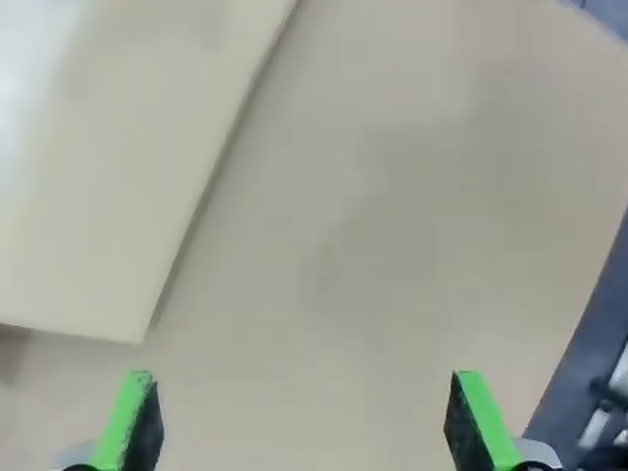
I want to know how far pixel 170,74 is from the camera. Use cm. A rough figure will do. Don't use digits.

Thirty-one centimetres.

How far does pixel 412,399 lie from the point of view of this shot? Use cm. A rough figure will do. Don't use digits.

Forty-one centimetres.

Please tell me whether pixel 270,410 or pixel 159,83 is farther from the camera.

Pixel 270,410.

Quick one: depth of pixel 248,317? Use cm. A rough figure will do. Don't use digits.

Thirty-nine centimetres.

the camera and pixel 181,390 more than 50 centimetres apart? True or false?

False.

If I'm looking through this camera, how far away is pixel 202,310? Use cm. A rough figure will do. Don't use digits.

Thirty-nine centimetres.

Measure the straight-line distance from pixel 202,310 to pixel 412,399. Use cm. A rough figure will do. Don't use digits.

Eighteen centimetres.

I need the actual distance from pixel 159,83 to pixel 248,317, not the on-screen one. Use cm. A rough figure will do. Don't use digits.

Eighteen centimetres.

